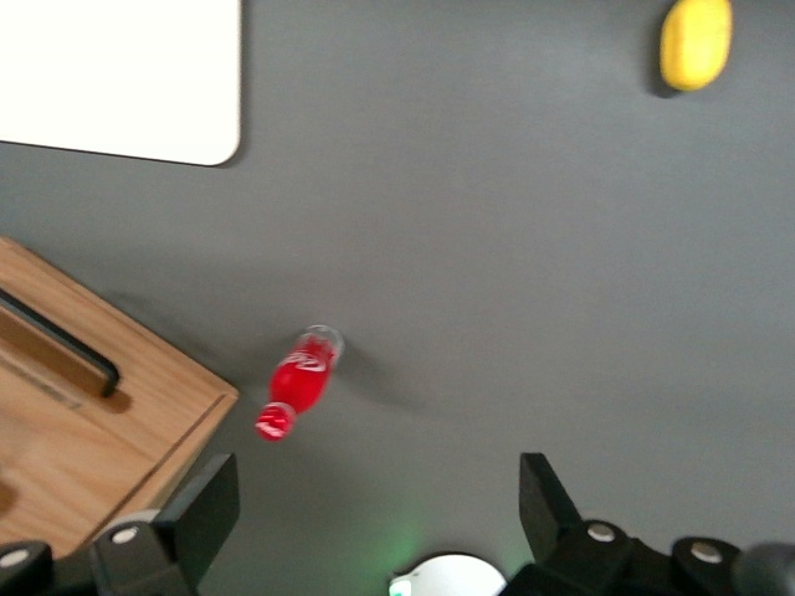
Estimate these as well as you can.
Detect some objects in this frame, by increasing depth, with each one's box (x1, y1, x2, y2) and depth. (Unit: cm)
wooden drawer cabinet: [0, 237, 237, 556]; 39.9 cm
yellow corn toy: [660, 0, 732, 91]; 42.0 cm
red coca-cola bottle: [255, 325, 344, 441]; 46.5 cm
white rectangular board: [0, 0, 241, 165]; 49.6 cm

